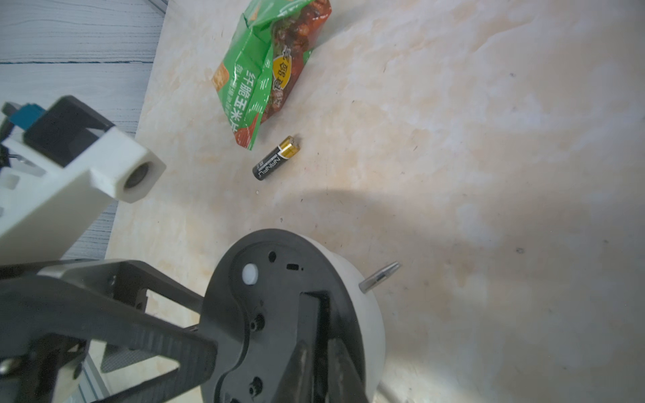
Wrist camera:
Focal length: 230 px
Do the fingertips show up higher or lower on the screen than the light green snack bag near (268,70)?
lower
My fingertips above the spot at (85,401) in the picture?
yes
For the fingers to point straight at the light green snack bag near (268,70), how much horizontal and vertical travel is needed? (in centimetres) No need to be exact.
left: 4 cm and up: 10 cm
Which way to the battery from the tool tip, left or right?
left
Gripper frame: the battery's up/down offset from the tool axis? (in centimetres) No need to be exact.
up: 4 cm
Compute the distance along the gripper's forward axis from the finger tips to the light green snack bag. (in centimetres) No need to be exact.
14 cm
